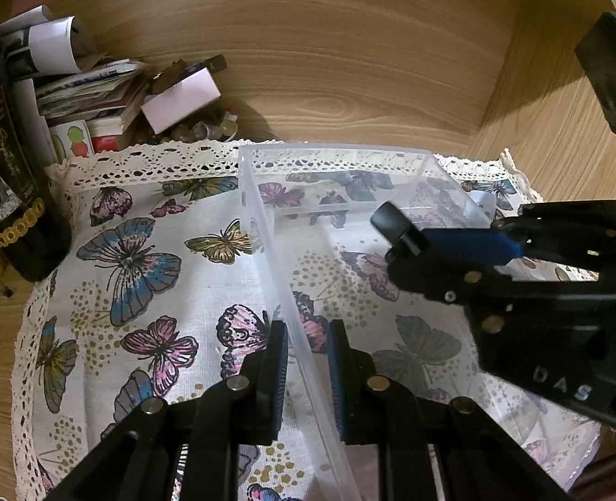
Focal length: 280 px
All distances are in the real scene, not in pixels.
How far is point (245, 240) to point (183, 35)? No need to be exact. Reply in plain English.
About 24 centimetres.

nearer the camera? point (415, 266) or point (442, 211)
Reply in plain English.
Point (415, 266).

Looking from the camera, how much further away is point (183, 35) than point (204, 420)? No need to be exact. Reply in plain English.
That's about 16 centimetres.

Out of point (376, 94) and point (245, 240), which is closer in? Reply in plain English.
point (245, 240)

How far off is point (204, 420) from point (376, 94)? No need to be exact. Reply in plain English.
Approximately 40 centimetres.

